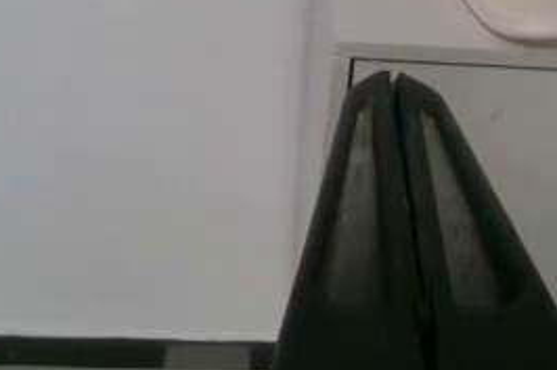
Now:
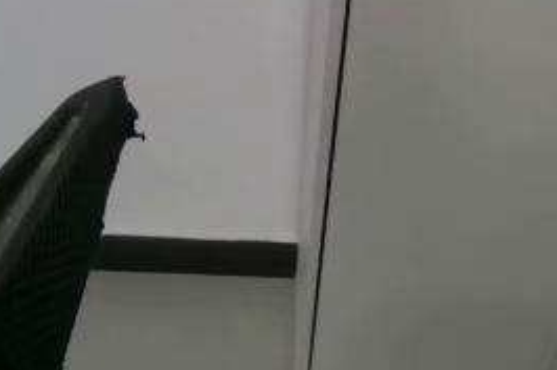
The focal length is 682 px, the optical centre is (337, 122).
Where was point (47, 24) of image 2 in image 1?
[43, 163]
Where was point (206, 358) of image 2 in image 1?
out of view
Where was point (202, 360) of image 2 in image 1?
out of view
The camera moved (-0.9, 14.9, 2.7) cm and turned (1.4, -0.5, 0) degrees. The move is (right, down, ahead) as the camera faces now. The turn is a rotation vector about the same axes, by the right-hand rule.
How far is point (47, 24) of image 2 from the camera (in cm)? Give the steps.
In image 1: (43, 163)
Lens distortion: small
Without the rotation = (43, 163) rotated by (-1.4, 0.5, 0) degrees = (50, 180)
Disparity in y = 180 - 24 = 156 px
Pixels from centre = 180 - 122 = 58 px
Depth = (focal length * move down - pixels from centre * move ahead) / disparity = (682 * 14.9 - 58 * 2.7) / 156 = (10161.8 - 156.6) / 156 = 10005.2 / 156 = 64.1 cm
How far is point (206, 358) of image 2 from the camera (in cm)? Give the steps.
In image 1: out of view, so can't triangulate
Estimated depth ≈ 76.2 cm
